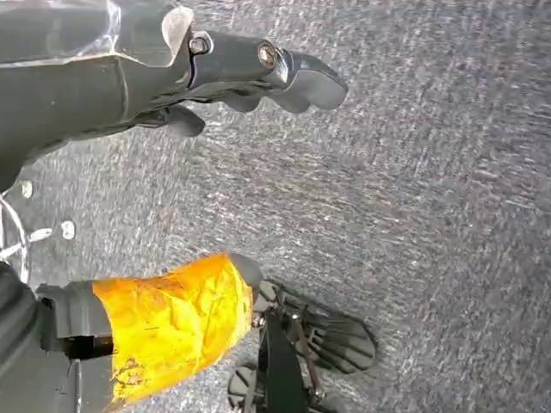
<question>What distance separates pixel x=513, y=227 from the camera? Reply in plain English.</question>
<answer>Relative to the camera, pixel x=513, y=227 sits at a depth of 58.5 centimetres.</answer>
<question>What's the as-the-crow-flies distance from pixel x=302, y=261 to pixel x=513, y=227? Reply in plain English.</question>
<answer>Taking depth into account, pixel x=302, y=261 and pixel x=513, y=227 are 35.0 centimetres apart.</answer>
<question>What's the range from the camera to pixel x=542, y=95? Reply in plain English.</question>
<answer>Pixel x=542, y=95 appears at a camera distance of 56.6 centimetres.</answer>
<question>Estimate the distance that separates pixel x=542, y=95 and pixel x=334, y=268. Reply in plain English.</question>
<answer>The distance from pixel x=542, y=95 to pixel x=334, y=268 is 42.0 centimetres.</answer>
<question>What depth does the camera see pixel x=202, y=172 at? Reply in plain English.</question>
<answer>The camera's distance to pixel x=202, y=172 comes out to 80.6 centimetres.</answer>
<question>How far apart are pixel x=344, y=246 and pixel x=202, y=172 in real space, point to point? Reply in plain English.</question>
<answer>The Euclidean distance from pixel x=344, y=246 to pixel x=202, y=172 measures 34.3 centimetres.</answer>
